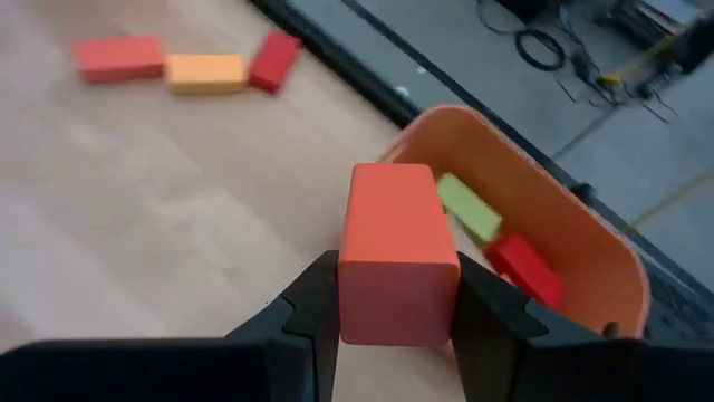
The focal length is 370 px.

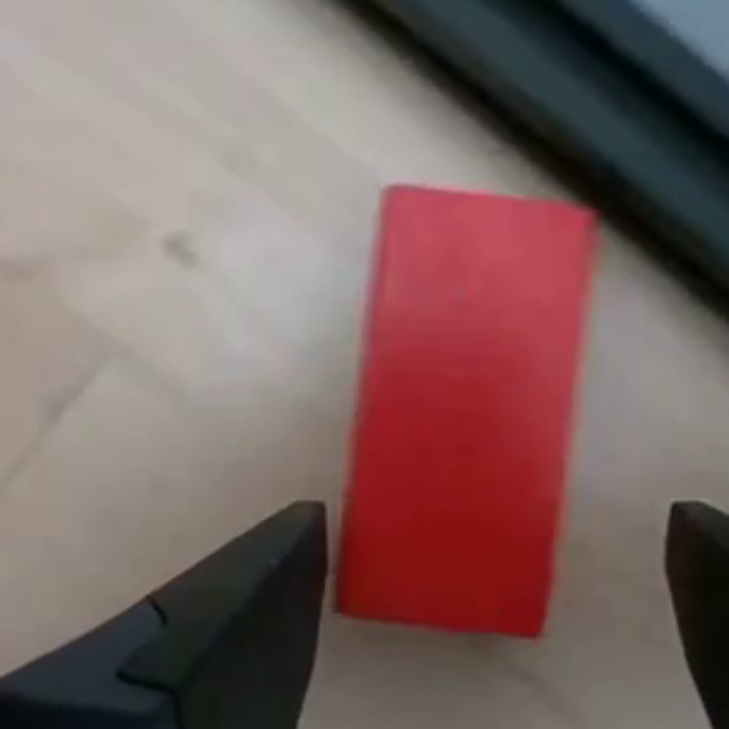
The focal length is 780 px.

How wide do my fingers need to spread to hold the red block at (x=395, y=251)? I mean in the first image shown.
My estimate is 2.8 cm.

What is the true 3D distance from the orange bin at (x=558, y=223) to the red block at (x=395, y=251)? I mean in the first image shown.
Looks like 26.0 cm.

